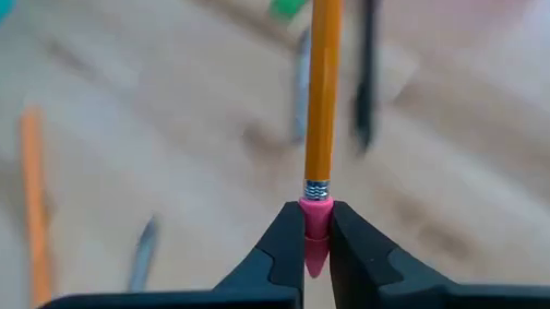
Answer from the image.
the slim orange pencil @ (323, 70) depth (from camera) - 0.085 metres.
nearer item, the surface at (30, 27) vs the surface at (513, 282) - The surface at (513, 282).
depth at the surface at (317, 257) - 0.101 metres.
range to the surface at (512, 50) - 0.237 metres.
